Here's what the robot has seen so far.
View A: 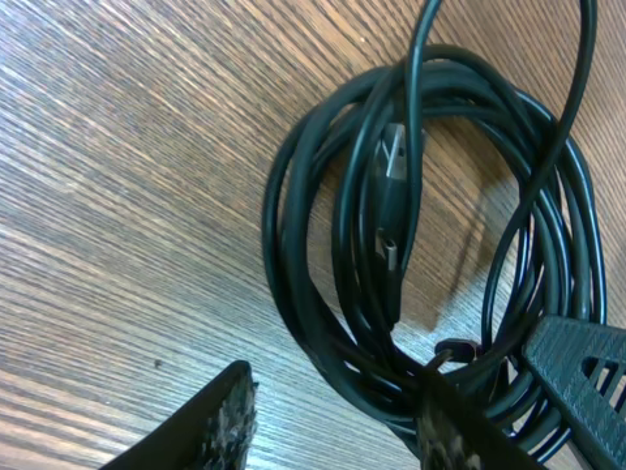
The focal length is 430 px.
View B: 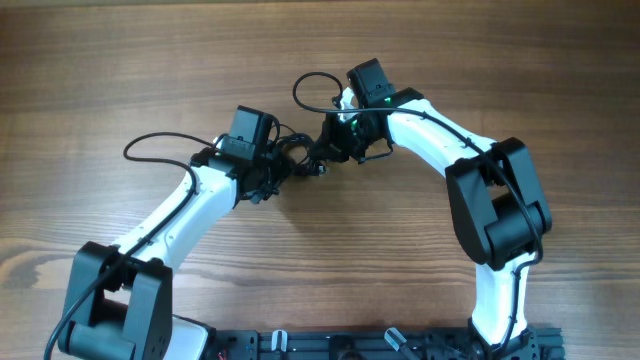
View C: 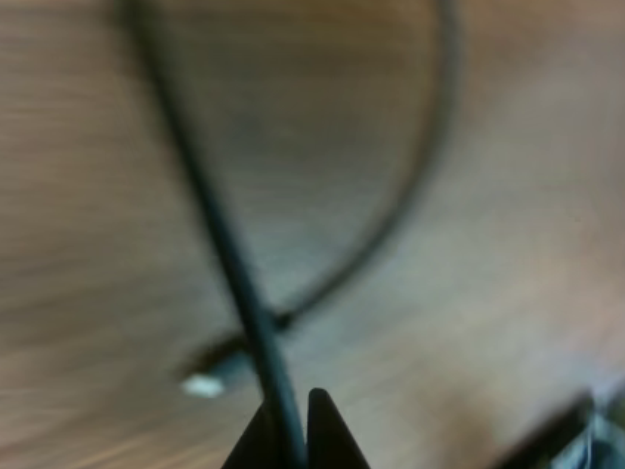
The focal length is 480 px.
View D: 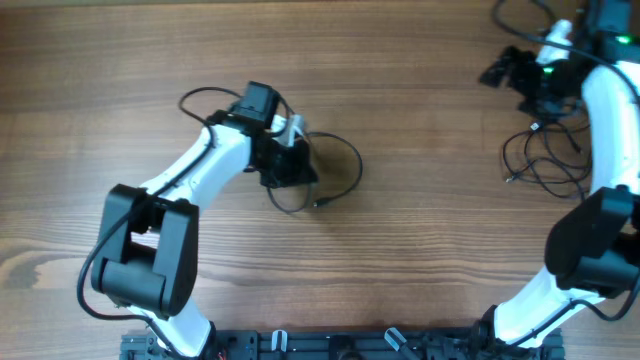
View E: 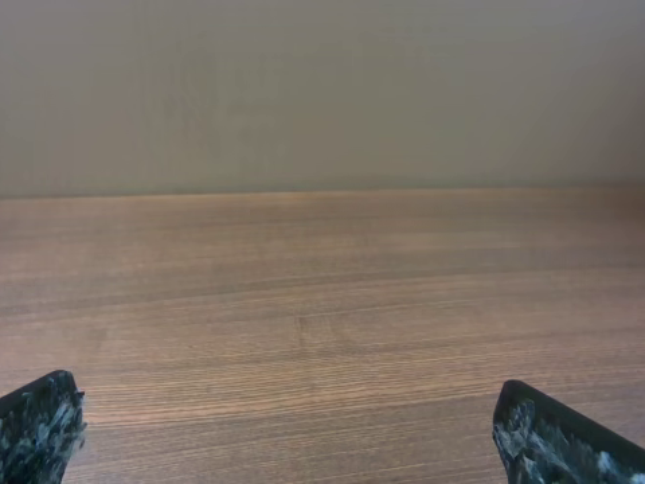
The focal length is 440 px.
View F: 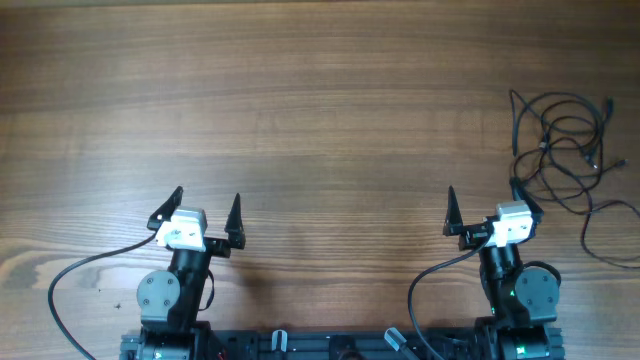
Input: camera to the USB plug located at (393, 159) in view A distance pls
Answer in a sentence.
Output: Along the camera's viewing axis, the USB plug located at (393, 159) in view A is 118 millimetres out.
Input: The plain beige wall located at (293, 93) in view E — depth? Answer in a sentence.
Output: The z-distance from the camera to the plain beige wall located at (293, 93) in view E is 582 millimetres.
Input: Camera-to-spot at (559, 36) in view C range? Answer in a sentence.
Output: Relative to the camera, the spot at (559, 36) in view C sits at a depth of 210 millimetres.
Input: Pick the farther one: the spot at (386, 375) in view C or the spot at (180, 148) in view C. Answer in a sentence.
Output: Comparing the spot at (180, 148) in view C and the spot at (386, 375) in view C, the more distant object is the spot at (386, 375) in view C.
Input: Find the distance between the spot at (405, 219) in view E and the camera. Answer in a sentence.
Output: The distance from the camera to the spot at (405, 219) in view E comes out to 582 millimetres.
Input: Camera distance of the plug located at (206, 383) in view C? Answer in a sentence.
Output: From where the picture was taken, the plug located at (206, 383) in view C is about 161 millimetres away.
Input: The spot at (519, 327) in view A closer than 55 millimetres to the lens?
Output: no
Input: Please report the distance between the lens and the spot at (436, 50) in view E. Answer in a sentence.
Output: From where the picture was taken, the spot at (436, 50) in view E is about 594 millimetres away.
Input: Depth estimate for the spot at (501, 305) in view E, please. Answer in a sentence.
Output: The distance between the lens and the spot at (501, 305) in view E is 428 millimetres.
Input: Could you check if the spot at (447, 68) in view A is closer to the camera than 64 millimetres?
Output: no
